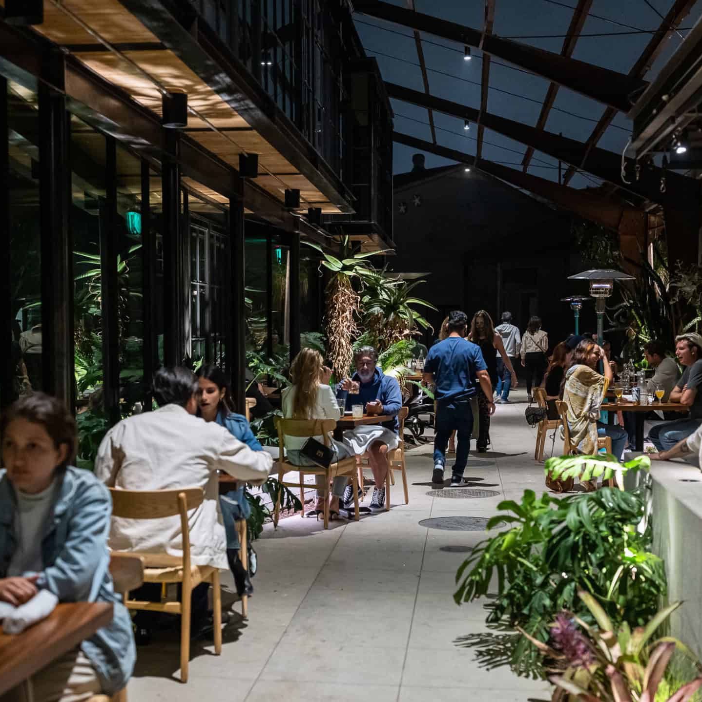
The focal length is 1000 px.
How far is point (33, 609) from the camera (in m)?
2.623
